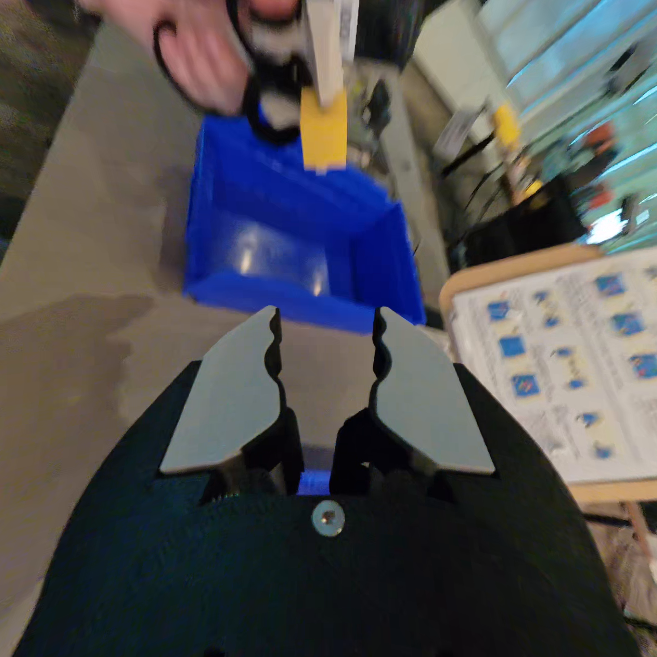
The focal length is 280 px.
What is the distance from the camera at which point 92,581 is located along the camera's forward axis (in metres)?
0.045

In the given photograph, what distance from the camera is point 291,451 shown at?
1.001 feet

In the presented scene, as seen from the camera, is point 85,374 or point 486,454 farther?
point 85,374

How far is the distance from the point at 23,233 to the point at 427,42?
5.696 m

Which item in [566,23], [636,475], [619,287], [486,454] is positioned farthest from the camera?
[566,23]

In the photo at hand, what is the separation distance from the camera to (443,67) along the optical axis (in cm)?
421.0

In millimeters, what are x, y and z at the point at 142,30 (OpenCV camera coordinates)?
(-123, -196, 182)

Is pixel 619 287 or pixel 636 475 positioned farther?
pixel 619 287

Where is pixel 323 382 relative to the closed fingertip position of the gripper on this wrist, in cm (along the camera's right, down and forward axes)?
(-0.6, 8.0, 22.6)

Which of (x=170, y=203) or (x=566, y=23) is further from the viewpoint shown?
(x=566, y=23)

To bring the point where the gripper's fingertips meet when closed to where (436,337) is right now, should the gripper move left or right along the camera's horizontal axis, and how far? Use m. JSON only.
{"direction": "right", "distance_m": 0.235}

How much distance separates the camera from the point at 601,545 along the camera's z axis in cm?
302.8

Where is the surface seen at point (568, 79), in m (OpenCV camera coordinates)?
(3.919, -4.076, 4.507)

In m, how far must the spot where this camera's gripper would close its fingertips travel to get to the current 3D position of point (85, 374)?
0.212

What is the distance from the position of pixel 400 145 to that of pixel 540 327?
2.455ft

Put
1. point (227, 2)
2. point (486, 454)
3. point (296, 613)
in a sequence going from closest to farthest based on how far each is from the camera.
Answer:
point (296, 613)
point (486, 454)
point (227, 2)

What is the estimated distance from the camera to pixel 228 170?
0.356 meters

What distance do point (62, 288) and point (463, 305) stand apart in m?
0.487

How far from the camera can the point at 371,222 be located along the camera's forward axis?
1.558 ft

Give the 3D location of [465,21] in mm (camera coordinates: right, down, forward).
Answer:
(1876, -4189, 3764)

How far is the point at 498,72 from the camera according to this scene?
4.357m

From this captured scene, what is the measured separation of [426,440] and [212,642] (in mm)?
52

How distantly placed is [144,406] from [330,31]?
286 millimetres

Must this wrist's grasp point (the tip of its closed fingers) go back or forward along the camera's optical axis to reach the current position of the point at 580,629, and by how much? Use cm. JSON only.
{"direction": "back", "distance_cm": 10.5}

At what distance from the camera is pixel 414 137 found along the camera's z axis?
3194 mm

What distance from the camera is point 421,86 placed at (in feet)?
13.140

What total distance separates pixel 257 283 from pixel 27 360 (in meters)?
0.174
